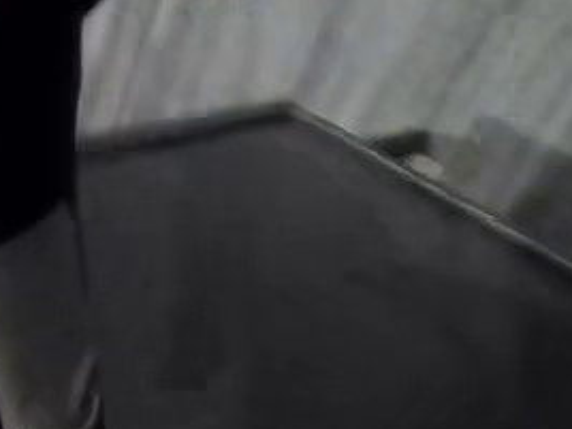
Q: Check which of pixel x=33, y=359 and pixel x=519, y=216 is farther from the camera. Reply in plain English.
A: Of pixel x=33, y=359 and pixel x=519, y=216, the more distant from the viewpoint is pixel x=519, y=216.
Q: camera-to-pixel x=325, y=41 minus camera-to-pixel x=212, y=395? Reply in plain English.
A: The extra depth of pixel x=325, y=41 over pixel x=212, y=395 is 50.0 cm.
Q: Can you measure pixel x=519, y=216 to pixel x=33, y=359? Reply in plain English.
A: Measured in 3D, the distance from pixel x=519, y=216 to pixel x=33, y=359 is 67.2 cm.
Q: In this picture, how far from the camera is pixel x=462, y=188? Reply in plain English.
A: Pixel x=462, y=188 sits 71.6 cm from the camera.
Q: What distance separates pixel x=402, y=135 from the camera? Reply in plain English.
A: The depth of pixel x=402, y=135 is 72.5 cm.
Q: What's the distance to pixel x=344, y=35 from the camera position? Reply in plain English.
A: The depth of pixel x=344, y=35 is 72.1 cm.
